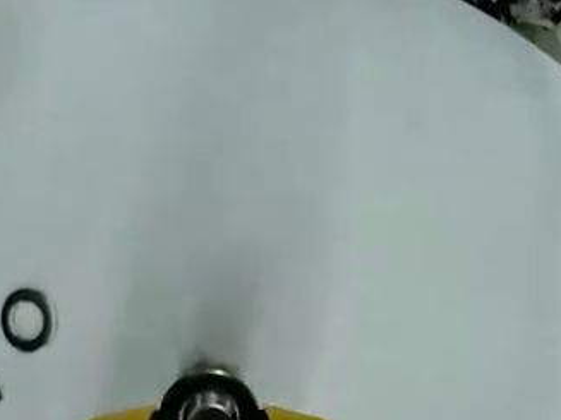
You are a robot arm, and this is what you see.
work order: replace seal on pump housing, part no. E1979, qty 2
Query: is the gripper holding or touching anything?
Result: i can't tell for sure, but there's a dark round part with a shiny metal middle at the bottom edge, which may be the tool itself.
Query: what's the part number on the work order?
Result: E1979
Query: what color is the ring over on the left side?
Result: black or very dark
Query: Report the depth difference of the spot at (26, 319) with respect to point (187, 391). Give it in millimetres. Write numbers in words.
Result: thirty-eight millimetres
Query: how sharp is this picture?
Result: it's fairly soft and blurry, with little fine detail.
